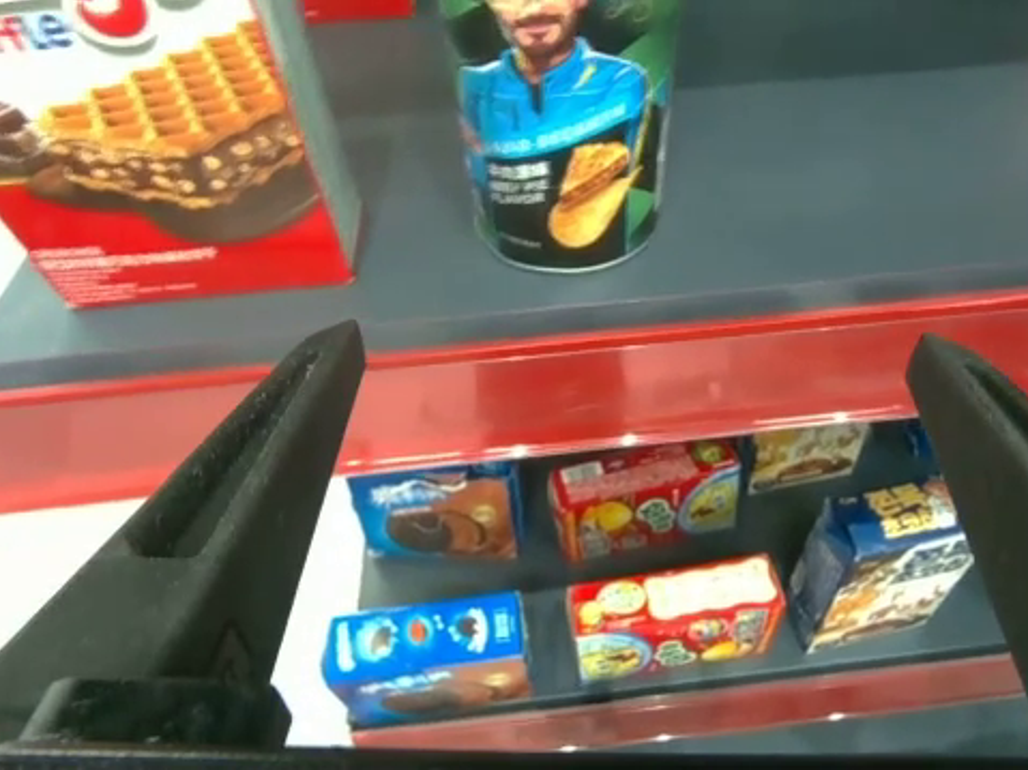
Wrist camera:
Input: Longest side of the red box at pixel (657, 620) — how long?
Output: 14 cm
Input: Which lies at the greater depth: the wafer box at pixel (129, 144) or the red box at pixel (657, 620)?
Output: The red box
